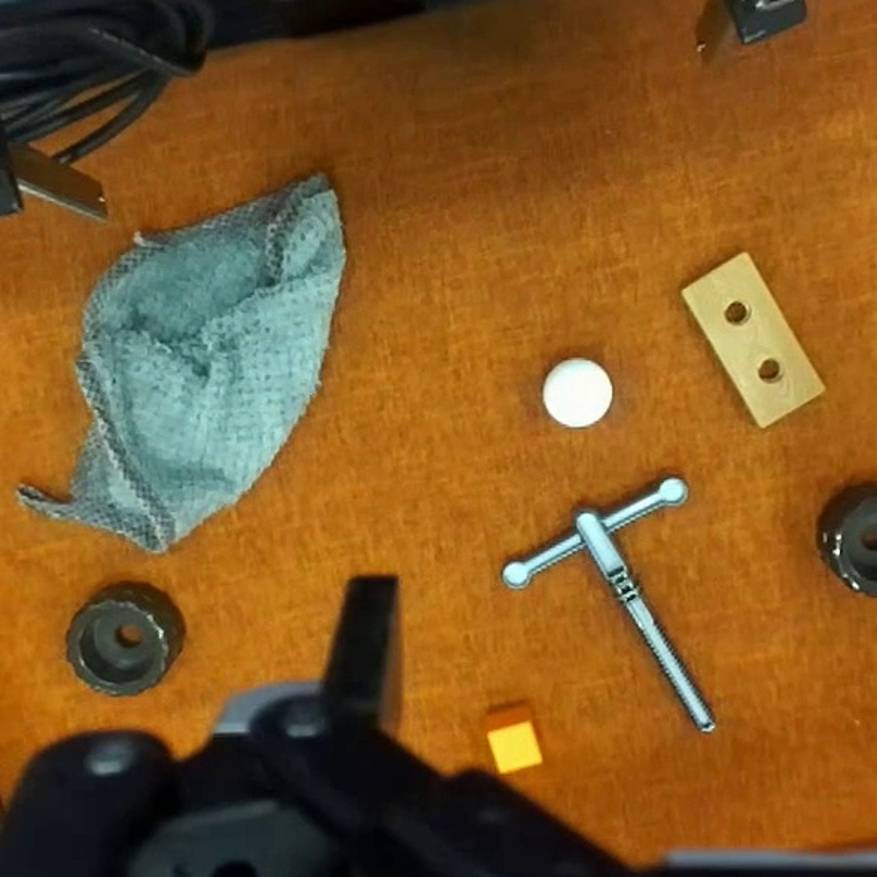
Facing the camera, which way do I nudge the white ball so it gets nearer the tan two-hole block at (754, 340), my right or left?
Answer: left
If the tan two-hole block at (754, 340) and the white ball exchange spots in this image, where does the tan two-hole block at (754, 340) sit relative to the white ball, left or right?
Answer: left
Holding which one near the lens would still let the robot see more of the scene, the grey cloth at (210, 355) or the tan two-hole block at (754, 340)?
Answer: the tan two-hole block
If a slot were just wide enough for the tan two-hole block at (754, 340) to pass through, could the grey cloth at (210, 355) pass through it too?
Answer: no
